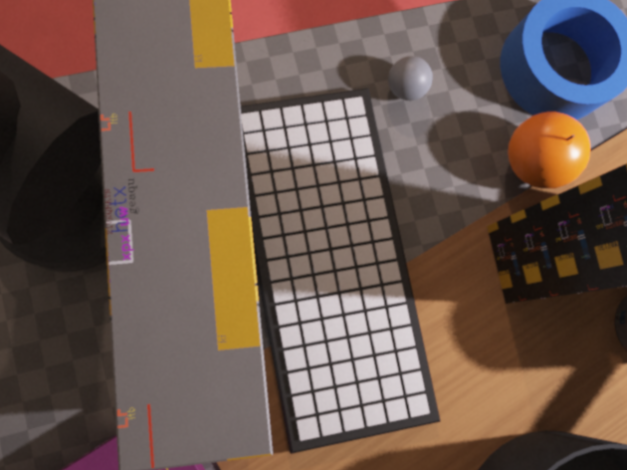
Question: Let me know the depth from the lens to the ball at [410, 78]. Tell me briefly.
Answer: Looks like 0.565 m.

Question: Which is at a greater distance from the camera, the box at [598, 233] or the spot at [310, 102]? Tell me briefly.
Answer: The spot at [310, 102].

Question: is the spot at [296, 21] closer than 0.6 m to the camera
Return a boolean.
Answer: false

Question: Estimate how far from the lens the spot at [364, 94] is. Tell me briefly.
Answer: 0.579 m or so.

